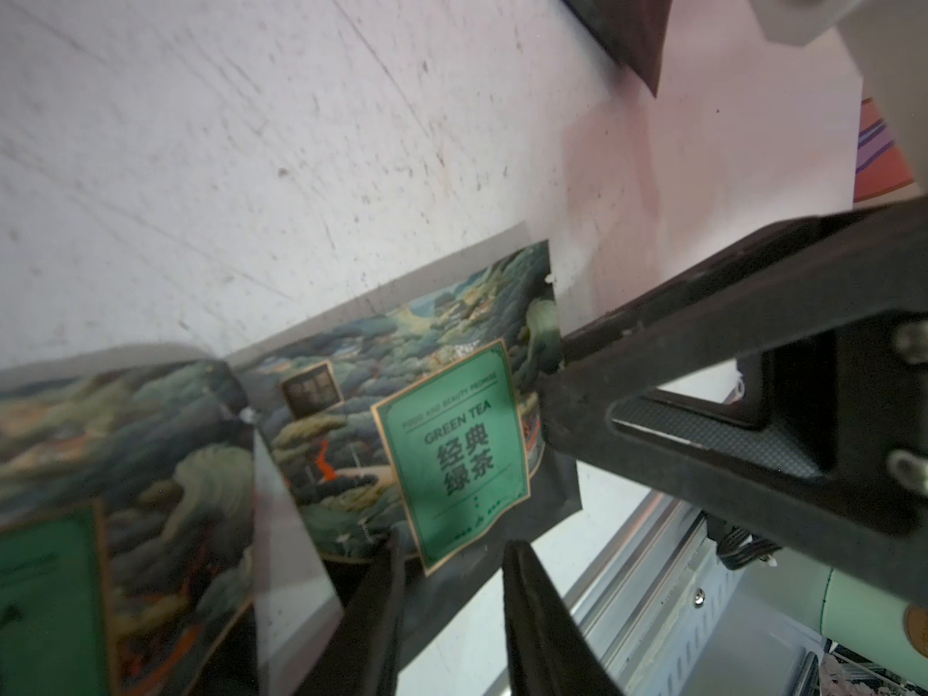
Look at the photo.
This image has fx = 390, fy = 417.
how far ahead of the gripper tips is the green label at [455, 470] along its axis 14 millimeters.
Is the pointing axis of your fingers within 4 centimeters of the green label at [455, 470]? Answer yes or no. Yes.
